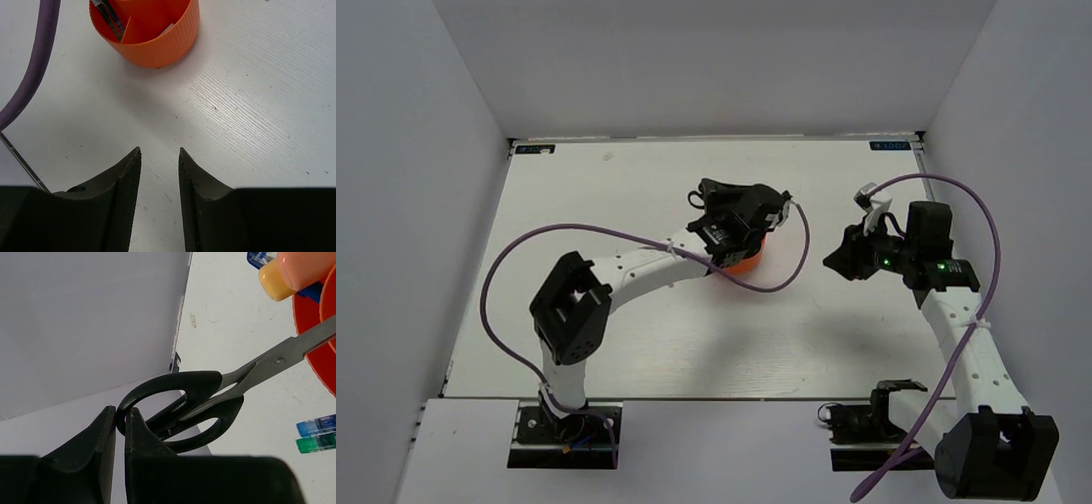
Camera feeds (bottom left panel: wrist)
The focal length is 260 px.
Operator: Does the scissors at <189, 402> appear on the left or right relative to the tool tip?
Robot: right
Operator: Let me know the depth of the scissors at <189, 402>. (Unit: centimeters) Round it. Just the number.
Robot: 14
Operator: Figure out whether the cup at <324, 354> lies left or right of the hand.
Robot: right
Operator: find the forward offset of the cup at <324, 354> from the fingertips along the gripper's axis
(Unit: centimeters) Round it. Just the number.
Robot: 4
